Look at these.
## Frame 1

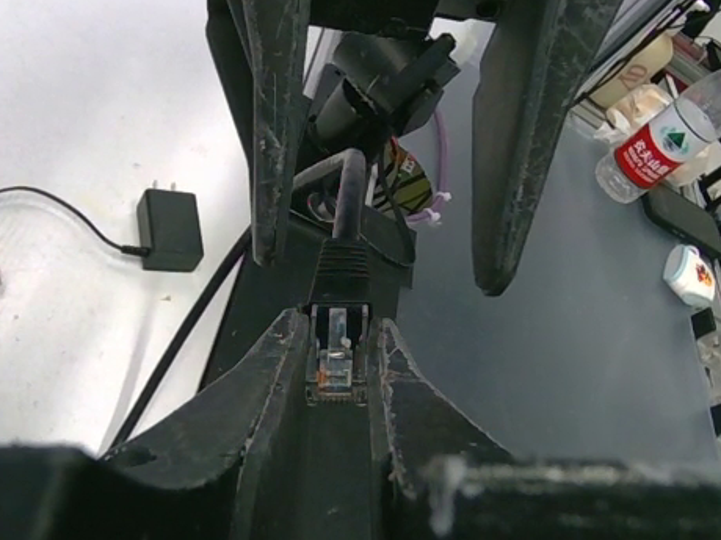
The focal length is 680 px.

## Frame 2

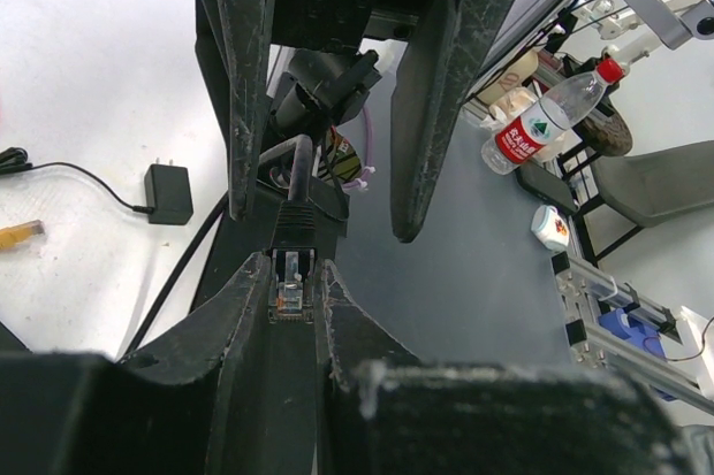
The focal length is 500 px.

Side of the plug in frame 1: left.
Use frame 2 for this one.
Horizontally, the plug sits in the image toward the left.
